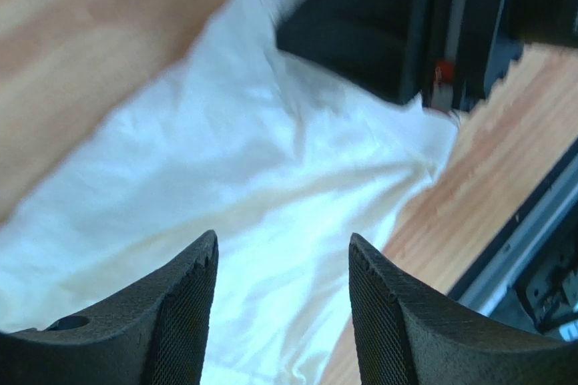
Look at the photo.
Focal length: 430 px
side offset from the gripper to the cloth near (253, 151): Left: 1.6 cm
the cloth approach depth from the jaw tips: 7.5 cm
